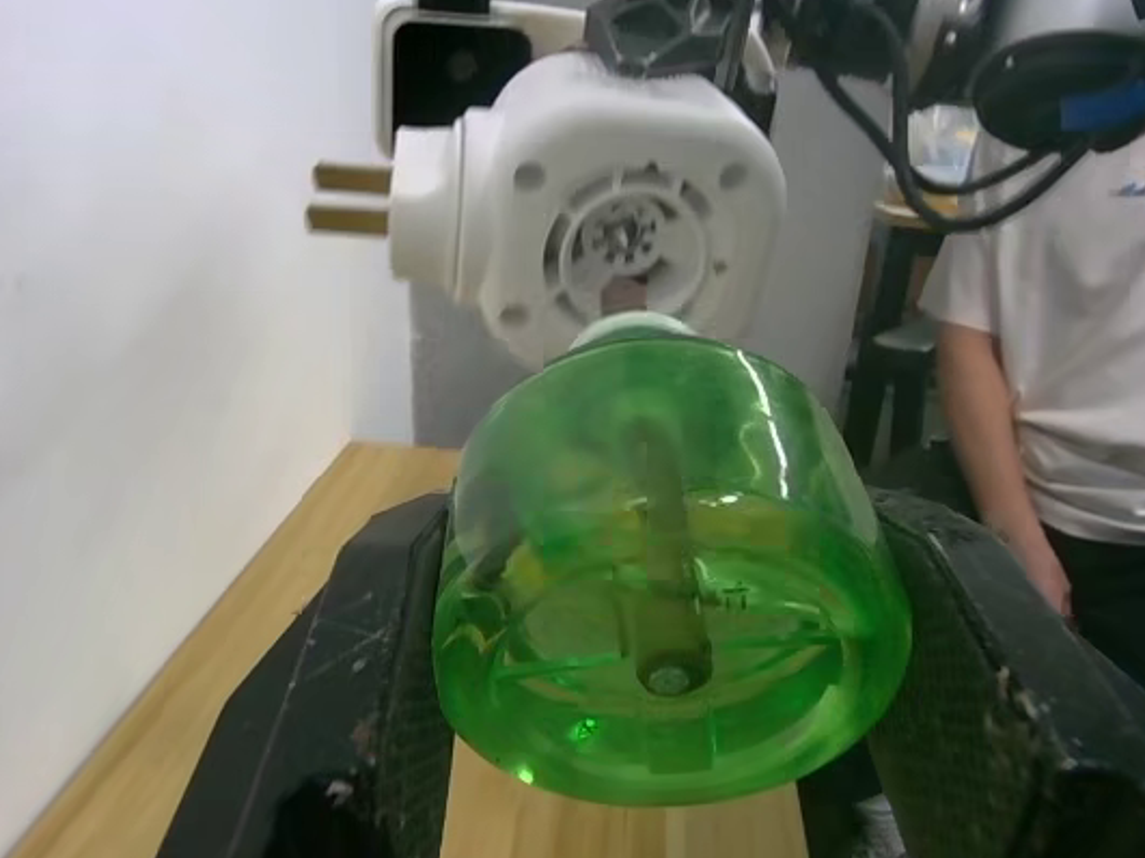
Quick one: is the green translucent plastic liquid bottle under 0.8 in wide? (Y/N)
N
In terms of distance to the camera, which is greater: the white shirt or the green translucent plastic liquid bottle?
the white shirt
